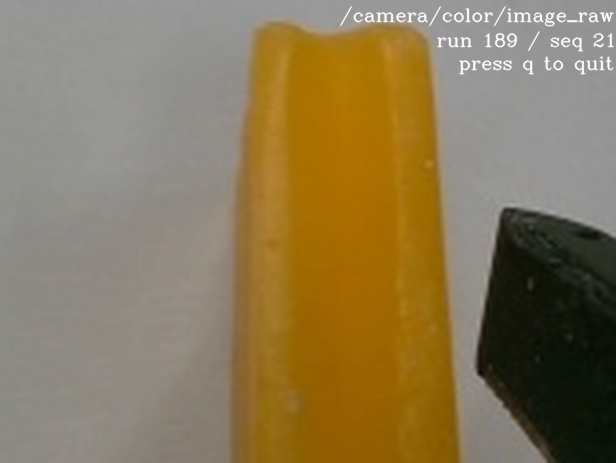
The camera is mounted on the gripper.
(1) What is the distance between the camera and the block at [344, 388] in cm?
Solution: 11.6 cm
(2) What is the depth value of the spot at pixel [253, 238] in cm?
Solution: 12.8 cm
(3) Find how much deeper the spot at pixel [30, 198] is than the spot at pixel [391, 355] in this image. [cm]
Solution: 6.9 cm
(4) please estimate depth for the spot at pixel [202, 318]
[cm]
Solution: 18.3 cm
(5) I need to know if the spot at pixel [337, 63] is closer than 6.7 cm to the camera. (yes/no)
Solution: no
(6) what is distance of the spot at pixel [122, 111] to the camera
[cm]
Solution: 19.9 cm
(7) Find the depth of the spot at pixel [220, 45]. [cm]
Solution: 20.8 cm
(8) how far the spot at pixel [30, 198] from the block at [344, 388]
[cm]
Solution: 10.7 cm
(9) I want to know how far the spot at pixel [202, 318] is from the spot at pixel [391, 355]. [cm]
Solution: 7.4 cm
